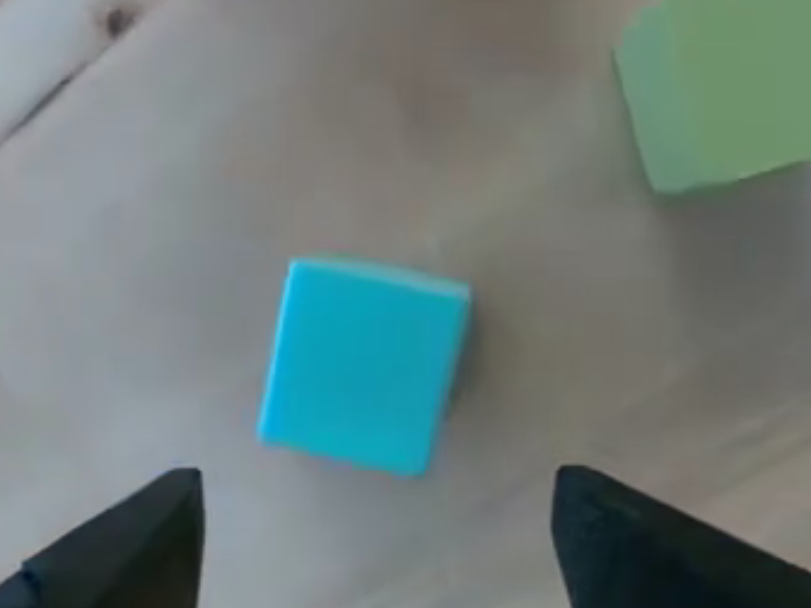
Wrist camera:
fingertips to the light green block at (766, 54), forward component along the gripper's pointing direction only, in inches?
0.8
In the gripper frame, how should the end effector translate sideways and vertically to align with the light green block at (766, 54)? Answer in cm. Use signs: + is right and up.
[5.2, 6.0]
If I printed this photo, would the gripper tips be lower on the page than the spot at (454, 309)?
yes
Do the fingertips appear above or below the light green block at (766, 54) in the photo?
below
